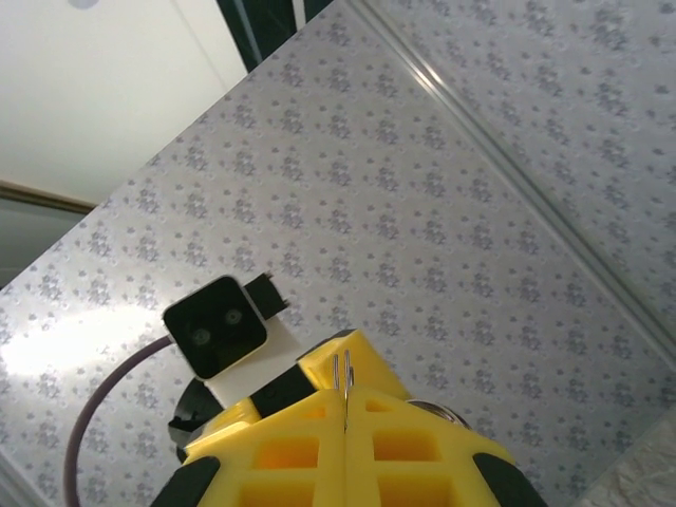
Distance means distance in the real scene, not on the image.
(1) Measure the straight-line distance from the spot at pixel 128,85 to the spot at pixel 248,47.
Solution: 102.8 centimetres
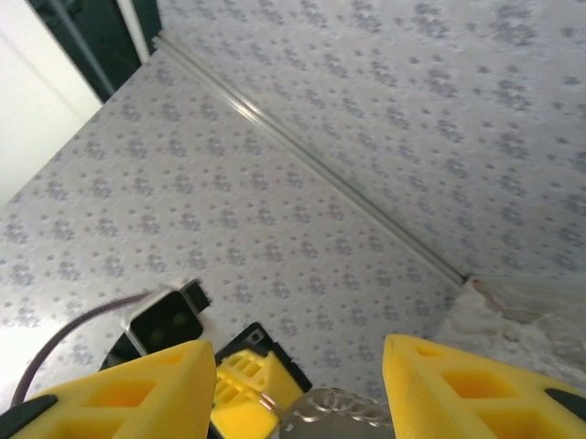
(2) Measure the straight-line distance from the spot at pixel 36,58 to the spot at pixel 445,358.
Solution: 265.5 centimetres
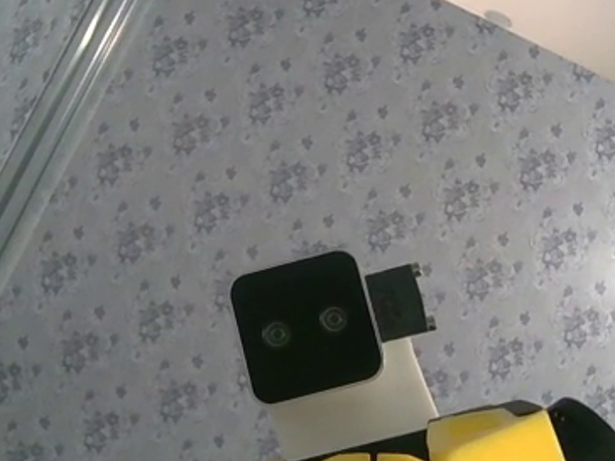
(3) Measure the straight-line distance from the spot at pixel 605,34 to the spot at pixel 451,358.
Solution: 251.1 centimetres
